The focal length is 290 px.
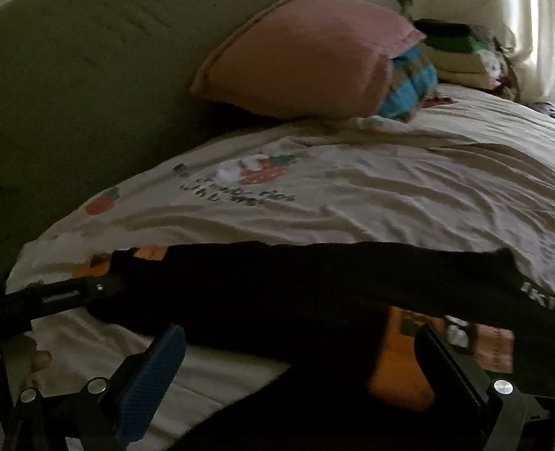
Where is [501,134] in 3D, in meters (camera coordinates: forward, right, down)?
(0.606, 0.641, -0.283)

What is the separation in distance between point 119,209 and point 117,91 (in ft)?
0.938

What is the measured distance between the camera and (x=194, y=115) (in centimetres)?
64.7

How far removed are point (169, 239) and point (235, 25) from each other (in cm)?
63.3

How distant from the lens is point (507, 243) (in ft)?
0.907

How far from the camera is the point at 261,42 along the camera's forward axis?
0.588 m

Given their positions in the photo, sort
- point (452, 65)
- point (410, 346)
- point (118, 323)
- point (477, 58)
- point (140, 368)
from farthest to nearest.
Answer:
point (452, 65), point (477, 58), point (118, 323), point (410, 346), point (140, 368)

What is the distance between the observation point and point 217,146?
1.781 ft

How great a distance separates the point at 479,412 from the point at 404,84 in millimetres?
722

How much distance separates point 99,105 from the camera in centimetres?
48.8

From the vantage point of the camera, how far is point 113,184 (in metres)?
0.556

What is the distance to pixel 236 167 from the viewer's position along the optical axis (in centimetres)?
51.0

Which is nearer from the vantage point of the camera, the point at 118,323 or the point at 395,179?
the point at 118,323

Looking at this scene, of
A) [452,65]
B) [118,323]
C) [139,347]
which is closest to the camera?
[139,347]

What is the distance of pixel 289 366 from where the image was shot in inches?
7.85

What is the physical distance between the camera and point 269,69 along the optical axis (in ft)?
1.888

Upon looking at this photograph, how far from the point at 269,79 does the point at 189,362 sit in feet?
1.894

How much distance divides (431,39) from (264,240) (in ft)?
5.542

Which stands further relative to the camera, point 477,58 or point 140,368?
point 477,58

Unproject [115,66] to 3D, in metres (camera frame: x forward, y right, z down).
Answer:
(0.481, -0.362, -0.356)

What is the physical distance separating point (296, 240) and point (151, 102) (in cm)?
49.8

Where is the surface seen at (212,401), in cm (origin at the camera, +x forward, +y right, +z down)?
(18.4, -5.3, 13.3)

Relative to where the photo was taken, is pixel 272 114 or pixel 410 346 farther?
pixel 272 114
